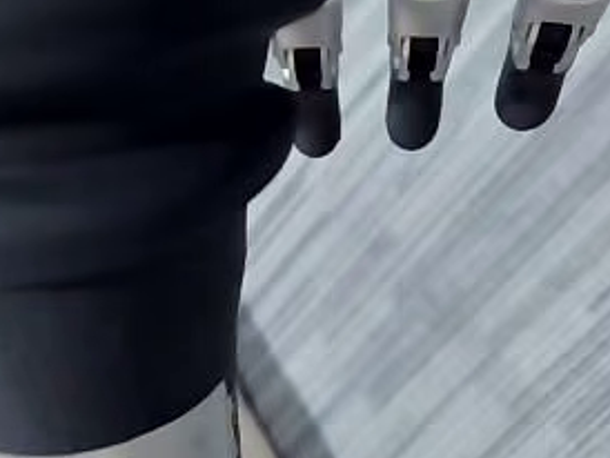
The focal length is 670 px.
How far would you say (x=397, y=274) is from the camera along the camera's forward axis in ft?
2.526

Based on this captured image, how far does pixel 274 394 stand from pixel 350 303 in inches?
6.07

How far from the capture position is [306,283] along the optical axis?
33.90 inches

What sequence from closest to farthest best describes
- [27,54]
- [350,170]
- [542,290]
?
[27,54] < [542,290] < [350,170]

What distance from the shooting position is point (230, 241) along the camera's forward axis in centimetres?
6.5

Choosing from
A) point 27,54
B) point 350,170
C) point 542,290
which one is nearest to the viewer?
point 27,54

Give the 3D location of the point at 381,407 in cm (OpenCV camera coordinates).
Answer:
(8.5, 19.8, 72.7)

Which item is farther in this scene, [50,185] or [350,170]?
[350,170]

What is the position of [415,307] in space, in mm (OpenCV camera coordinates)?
(123, 89, 742)

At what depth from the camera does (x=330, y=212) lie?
2.855 ft

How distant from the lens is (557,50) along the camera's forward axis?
15.2 centimetres

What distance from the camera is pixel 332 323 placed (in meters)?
0.812

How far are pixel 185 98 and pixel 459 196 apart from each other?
719mm

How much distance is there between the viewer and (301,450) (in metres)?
0.779

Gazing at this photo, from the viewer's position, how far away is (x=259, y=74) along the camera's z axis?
6.1 cm

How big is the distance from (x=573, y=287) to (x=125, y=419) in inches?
25.04

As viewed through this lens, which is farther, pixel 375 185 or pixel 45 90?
pixel 375 185

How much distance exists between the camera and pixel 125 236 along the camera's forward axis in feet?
0.182

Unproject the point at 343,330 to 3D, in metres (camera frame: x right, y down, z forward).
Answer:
(0.047, 0.122, 0.794)

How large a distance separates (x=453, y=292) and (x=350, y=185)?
0.217 meters
